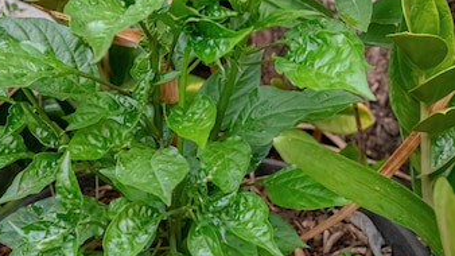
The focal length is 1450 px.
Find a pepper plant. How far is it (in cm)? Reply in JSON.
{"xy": [175, 26], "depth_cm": 94.2}
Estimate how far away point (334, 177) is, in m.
1.032
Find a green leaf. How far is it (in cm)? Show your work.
Pixel: (361, 185)
Edge pixels: (279, 136), (440, 241)
Span in pixels = √((440 - 279)² + (241 - 136)²) = 192 px
Actual span ≈ 13.9 cm
Distance = focal length × actual span / span in pixels = 1450 × 13.9 / 192 = 105.0 cm
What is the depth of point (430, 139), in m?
1.119
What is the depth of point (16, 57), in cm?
93.7
